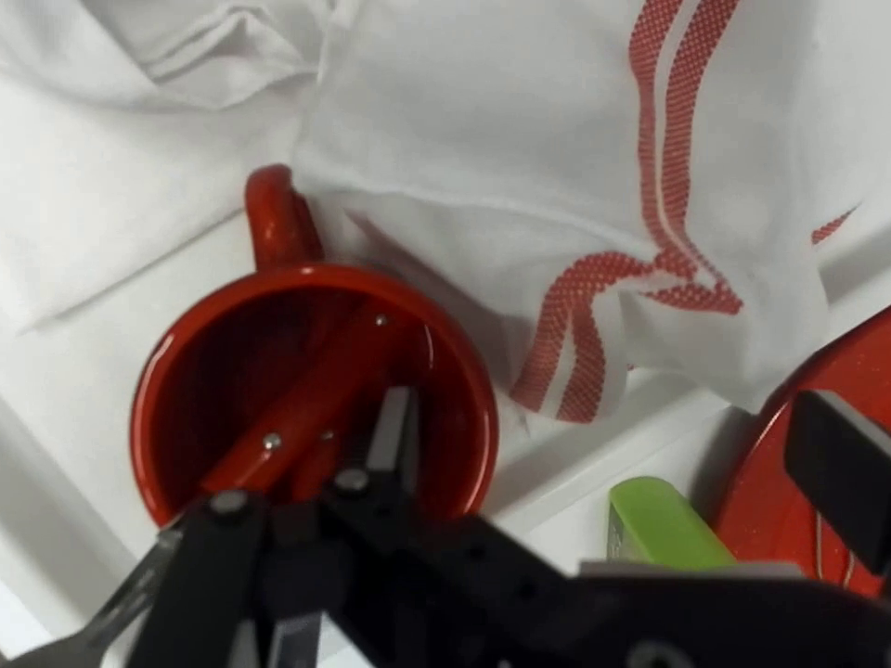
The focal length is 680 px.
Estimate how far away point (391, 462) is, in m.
0.12
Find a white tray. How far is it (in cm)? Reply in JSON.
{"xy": [2, 406], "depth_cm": 24.2}
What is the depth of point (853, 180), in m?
0.23
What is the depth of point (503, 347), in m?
0.18
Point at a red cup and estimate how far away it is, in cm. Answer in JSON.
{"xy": [274, 363], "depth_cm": 21.4}
